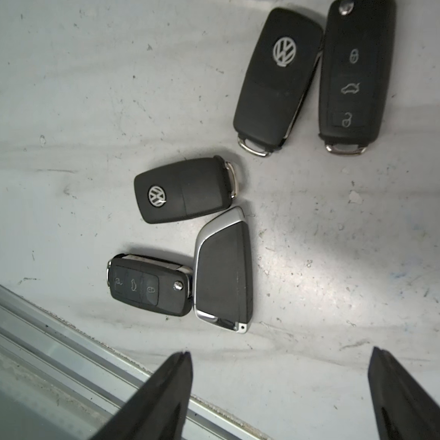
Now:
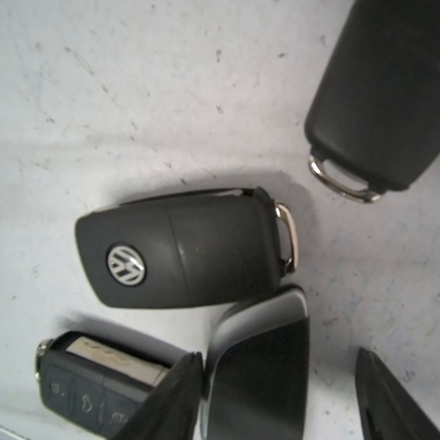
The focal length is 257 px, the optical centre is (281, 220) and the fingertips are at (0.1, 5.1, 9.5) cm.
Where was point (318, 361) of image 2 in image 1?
[259, 259]
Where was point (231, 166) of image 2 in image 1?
[207, 149]
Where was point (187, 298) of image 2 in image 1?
[185, 212]
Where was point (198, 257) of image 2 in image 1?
[189, 188]
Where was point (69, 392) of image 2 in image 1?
[125, 281]
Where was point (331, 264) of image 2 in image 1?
[259, 197]
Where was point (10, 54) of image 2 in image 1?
[108, 105]
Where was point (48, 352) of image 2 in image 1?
[113, 261]
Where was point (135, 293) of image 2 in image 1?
[160, 210]
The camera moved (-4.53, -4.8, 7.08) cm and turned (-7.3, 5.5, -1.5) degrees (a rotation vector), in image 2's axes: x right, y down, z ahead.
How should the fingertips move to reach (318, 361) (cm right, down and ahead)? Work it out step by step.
In image 1: (259, 259)
Lens distortion: small
With the camera's turn undone = (259, 259) rotated by (7.3, -5.5, 1.5) degrees = (234, 225)
Shift in y = 225 - 361 = -136 px
Pixels from centre = 225 - 220 = 5 px
Depth = (focal length × move down - pixels from centre × move ahead) / shift = (257 × (-4.8) - 5 × 7.08) / (-136) = (-1233.6 - 35.4) / (-136) = -1269 / (-136) = 9.3 cm
Right of the camera ≈ 1.3 cm
Down from the camera ≈ 4.8 cm
From the fingertips = (right, down, depth) - fingertips = (1.3, 4.8, 9.3) - (0.1, 5.1, 9.5) = (1.2, -0.3, -0.2) cm
Would closing now pinch that exact spot? yes
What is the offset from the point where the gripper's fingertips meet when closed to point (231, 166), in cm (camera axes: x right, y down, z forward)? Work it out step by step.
In image 1: (207, 149)
Lens distortion: small, but non-square pixels can throw off triangulation
Depth ≈ 8.2 cm
Right of the camera = (x - centre x) × depth / focal length = (231 - 281) × 8.2 / 257 = -1.6 cm
Down from the camera = (y - centre y) × depth / focal length = (166 - 220) × 8.2 / 257 = -1.7 cm
From the fingertips = (right, down, depth) - fingertips = (-1.6, -1.7, 8.2) - (0.1, 5.1, 9.5) = (-1.7, -6.8, -1.3) cm
Would closing now pinch that exact spot? no
